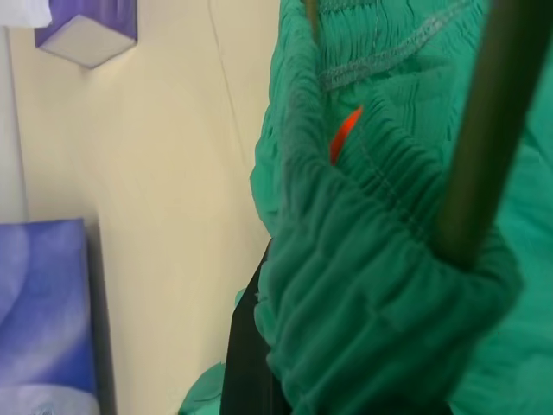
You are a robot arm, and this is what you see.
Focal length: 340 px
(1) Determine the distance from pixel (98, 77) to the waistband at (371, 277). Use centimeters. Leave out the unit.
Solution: 42.7
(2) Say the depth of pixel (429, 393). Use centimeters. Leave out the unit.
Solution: 6.2
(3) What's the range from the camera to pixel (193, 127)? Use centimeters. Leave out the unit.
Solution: 30.3
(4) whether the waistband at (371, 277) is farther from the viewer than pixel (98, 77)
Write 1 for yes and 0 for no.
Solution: 0
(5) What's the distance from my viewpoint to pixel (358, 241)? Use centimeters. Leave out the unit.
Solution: 7.4
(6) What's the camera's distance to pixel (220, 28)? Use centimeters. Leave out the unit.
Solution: 28.8
